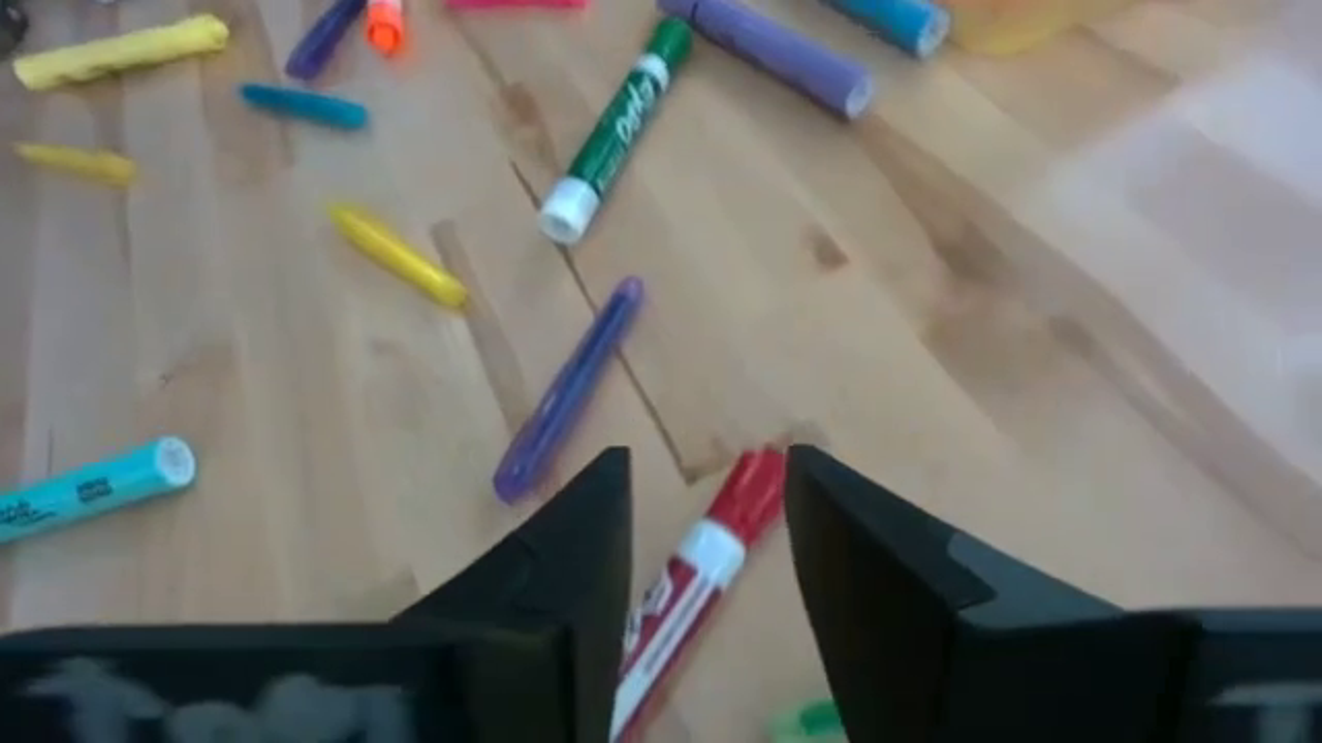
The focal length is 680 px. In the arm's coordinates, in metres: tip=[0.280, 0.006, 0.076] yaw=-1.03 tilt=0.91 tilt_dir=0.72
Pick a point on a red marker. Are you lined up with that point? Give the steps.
Red marker: at (699, 568)
Spot straight below the gripper: (771, 592)
Gap right in the picture: about -0.018 m
Gap up in the picture: about 0.005 m
Picture right, in the arm's axes = (cos(yaw), sin(yaw)) = (cos(-1.03), sin(-1.03)) = (0.515, -0.857)
Picture up, in the arm's axes = (-sin(yaw), cos(yaw)) = (0.857, 0.515)
Move = gap right * picture right + gap up * picture up = -0.018 * (0.515, -0.857) + 0.005 * (0.857, 0.515) = (-0.005, 0.018) m
Target = tip + move = (0.280, 0.006) + (-0.005, 0.018) = (0.275, 0.024) m
Distance to move = sqrt((-0.005)^2 + 0.018^2) = 0.019 m
Lined up (within 0.02 m)? 0.019 < 0.02, so yes
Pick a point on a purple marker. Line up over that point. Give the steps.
Purple marker: at (567, 384)
Spot straight below the gripper: (771, 592)
Gap right in the picture: about -0.060 m
Gap up in the picture: about 0.067 m
Picture right, in the arm's axes = (cos(yaw), sin(yaw)) = (cos(-1.03), sin(-1.03)) = (0.515, -0.857)
Picture up, in the arm's axes = (-sin(yaw), cos(yaw)) = (0.857, 0.515)
Move = gap right * picture right + gap up * picture up = -0.060 * (0.515, -0.857) + 0.067 * (0.857, 0.515) = (0.027, 0.086) m
Target = tip + move = (0.280, 0.006) + (0.027, 0.086) = (0.307, 0.092) m
Distance to move = sqrt(0.027^2 + 0.086^2) = 0.090 m
Lined up already (within 0.02 m)? 0.090 >= 0.02, so no
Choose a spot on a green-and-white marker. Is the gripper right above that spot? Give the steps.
Green-and-white marker: at (614, 126)
Spot straight below the gripper: (771, 592)
Gap right in the picture: about -0.045 m
Gap up in the picture: about 0.176 m
Picture right, in the arm's axes = (cos(yaw), sin(yaw)) = (cos(-1.03), sin(-1.03)) = (0.515, -0.857)
Picture up, in the arm's axes = (-sin(yaw), cos(yaw)) = (0.857, 0.515)
Move = gap right * picture right + gap up * picture up = -0.045 * (0.515, -0.857) + 0.176 * (0.857, 0.515) = (0.128, 0.129) m
Target = tip + move = (0.280, 0.006) + (0.128, 0.129) = (0.408, 0.135) m
Distance to move = sqrt(0.128^2 + 0.129^2) = 0.182 m
Lined up (within 0.02 m)? 0.182 >= 0.02, so no
